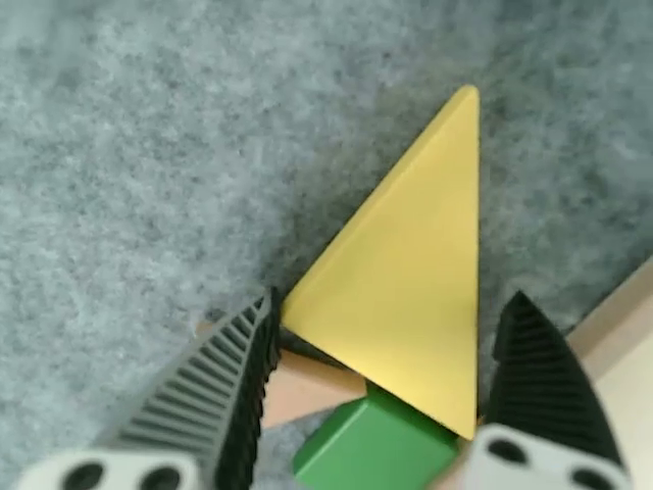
Question: What is the distance between the camera and point (300, 32)?
Answer: 101 mm

Question: What is the distance between the camera and the yellow triangle located at (408, 295)?
Answer: 114 mm

Question: What is the distance between the camera and point (336, 207)?
Answer: 117 mm

Question: What is the distance between the camera and point (633, 292)?
Answer: 121 mm

Question: What is the distance between the camera and point (14, 266)?
Answer: 122 mm

Question: What is the distance between the camera and point (321, 168)?
Answer: 114 mm

Question: Distance, the yellow triangle located at (408, 295) to point (336, 207)?
Answer: 29 mm

Question: the depth at point (91, 306)?
Answer: 126 mm

